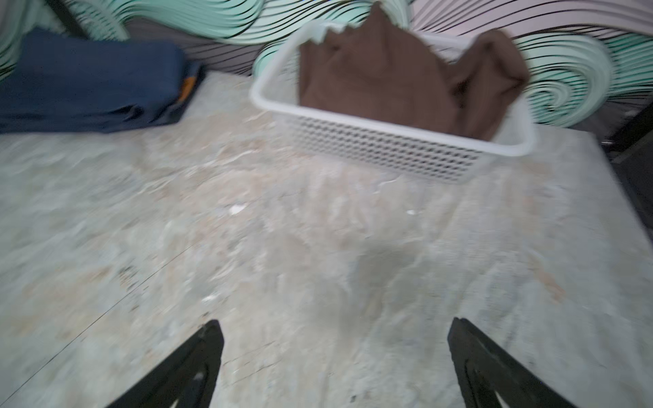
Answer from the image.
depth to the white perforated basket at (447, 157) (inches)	11.5
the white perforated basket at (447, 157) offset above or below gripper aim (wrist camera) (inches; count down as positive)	-0.2
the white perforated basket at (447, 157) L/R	right
